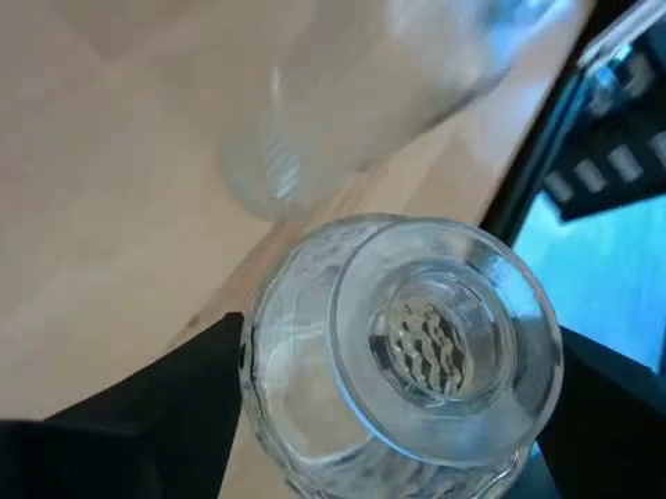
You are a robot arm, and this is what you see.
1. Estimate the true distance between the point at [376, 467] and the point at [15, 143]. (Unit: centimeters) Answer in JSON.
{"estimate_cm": 16.2}
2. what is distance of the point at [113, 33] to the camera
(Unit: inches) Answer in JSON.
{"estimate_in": 7.3}
